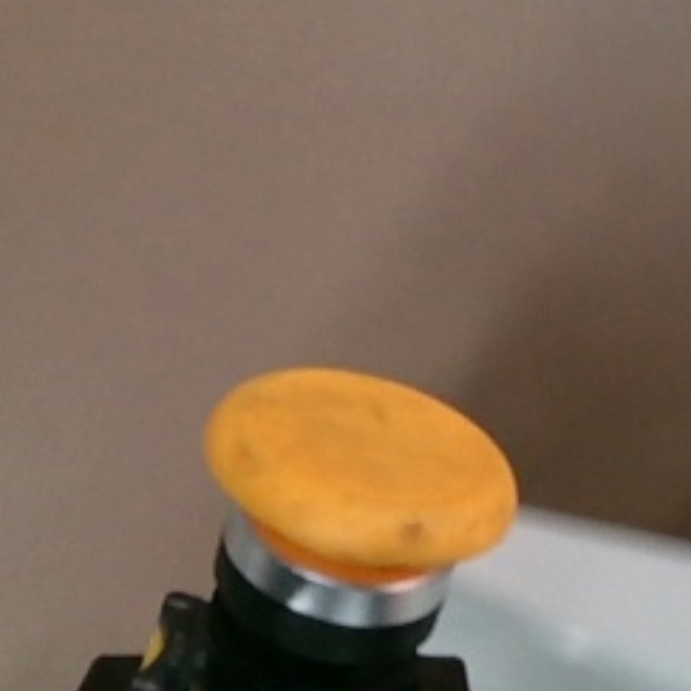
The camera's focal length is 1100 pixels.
Q1. Give me the depth of the orange-yellow cap at [369, 482]. I need it in meters.
A1. 0.13 m

Q2. How much jaw opening does the orange-yellow cap at [369, 482] require? I need it in meters.
A2. 0.04 m

